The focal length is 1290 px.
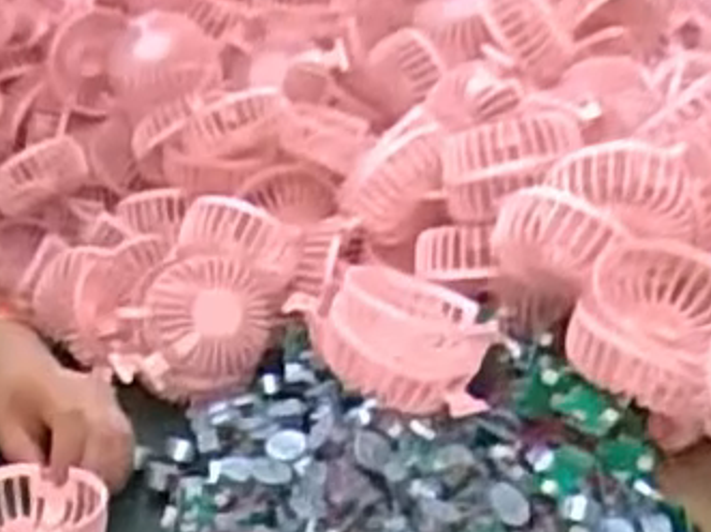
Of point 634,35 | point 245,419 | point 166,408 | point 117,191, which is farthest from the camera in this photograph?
point 117,191

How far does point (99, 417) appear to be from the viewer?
2.386 ft

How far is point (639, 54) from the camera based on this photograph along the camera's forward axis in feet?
3.28

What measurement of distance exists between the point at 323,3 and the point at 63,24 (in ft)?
0.73

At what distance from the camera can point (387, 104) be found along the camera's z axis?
1.03 meters

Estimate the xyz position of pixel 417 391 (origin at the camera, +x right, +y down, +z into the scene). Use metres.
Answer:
(0.033, 0.068, 0.699)

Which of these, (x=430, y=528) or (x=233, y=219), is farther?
(x=233, y=219)

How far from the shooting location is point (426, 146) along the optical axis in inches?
34.02

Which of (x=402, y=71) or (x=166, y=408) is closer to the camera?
(x=166, y=408)

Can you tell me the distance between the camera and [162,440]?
0.78 metres

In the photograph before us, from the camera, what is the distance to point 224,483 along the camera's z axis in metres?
0.71

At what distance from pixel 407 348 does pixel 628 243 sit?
0.447 feet

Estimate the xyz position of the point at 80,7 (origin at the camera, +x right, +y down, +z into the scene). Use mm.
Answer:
(-232, -218, 1081)

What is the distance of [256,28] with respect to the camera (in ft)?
3.42

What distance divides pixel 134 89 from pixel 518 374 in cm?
44.5

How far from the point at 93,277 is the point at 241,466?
0.31m

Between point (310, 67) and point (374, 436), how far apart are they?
420 mm

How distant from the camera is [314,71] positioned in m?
1.04

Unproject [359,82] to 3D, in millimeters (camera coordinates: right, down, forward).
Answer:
(2, -145, 1036)

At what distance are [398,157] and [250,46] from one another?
0.23 meters

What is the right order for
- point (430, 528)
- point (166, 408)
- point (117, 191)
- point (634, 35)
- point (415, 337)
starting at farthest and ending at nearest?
1. point (117, 191)
2. point (634, 35)
3. point (166, 408)
4. point (415, 337)
5. point (430, 528)

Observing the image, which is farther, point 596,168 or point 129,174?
point 129,174

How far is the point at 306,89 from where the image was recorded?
3.373ft
